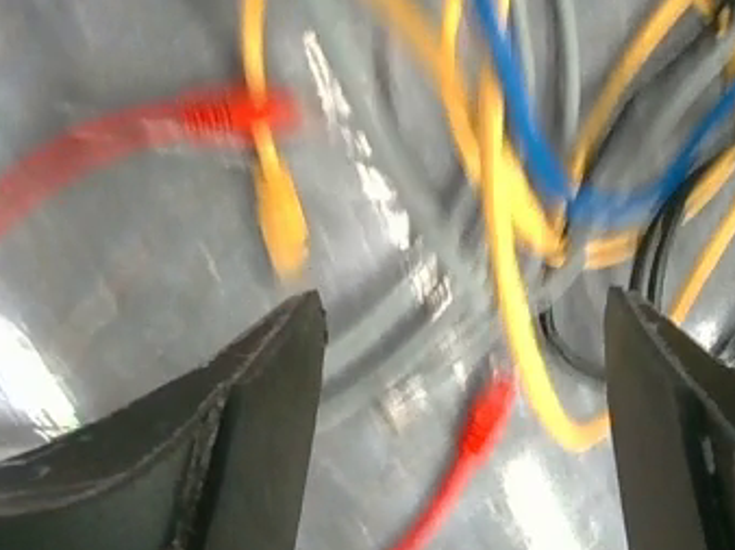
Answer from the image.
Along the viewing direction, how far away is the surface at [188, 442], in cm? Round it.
9 cm.

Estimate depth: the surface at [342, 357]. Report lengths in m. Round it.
0.32 m.

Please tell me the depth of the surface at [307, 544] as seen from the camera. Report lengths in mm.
330 mm.

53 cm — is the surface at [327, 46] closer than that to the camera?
Yes.

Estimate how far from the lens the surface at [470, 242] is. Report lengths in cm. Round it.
32 cm.

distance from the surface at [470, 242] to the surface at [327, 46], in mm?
91 mm.

